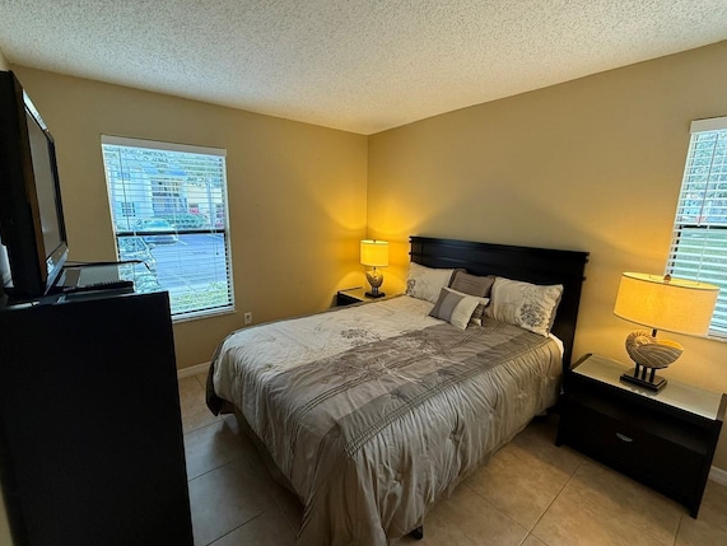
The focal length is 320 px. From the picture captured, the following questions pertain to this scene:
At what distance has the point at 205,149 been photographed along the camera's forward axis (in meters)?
2.82

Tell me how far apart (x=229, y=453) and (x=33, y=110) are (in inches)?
78.9

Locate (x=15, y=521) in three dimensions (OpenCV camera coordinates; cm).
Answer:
(-123, 88, 112)

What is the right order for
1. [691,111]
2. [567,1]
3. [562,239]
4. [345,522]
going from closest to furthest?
[345,522] < [567,1] < [691,111] < [562,239]

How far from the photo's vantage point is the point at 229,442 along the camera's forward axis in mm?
2167

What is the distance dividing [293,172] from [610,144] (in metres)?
2.70

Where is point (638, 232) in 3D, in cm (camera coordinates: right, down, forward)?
(179, -27, 216)

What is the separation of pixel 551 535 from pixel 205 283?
3.07m

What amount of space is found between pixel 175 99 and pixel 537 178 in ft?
9.89

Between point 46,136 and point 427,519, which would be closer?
point 46,136

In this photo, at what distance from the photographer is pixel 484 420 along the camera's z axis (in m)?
1.73

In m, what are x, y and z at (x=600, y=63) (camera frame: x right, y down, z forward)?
(1.51, -1.34, 2.10)

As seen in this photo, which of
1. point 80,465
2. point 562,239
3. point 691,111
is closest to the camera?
point 80,465

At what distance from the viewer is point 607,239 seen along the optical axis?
7.50ft

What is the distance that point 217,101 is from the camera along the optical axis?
277 cm

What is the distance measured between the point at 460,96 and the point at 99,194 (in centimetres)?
294

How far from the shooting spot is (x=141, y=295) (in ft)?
3.38

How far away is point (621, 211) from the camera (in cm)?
222

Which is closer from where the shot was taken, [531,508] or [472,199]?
[531,508]

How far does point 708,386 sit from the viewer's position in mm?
1978

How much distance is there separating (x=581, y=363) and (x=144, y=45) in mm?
3360

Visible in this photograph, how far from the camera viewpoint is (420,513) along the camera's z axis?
4.70 ft

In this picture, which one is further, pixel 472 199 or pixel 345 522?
pixel 472 199
